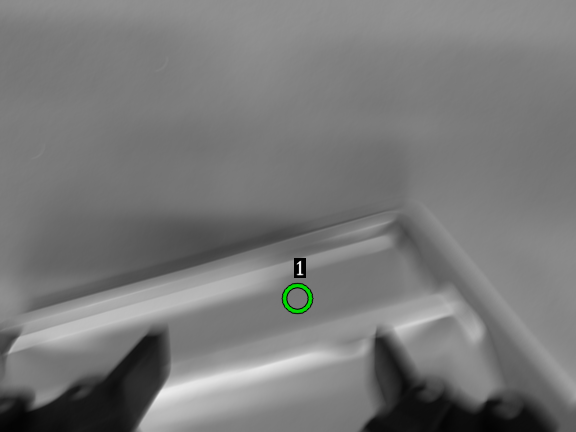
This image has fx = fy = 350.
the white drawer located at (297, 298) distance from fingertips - 5.3 cm
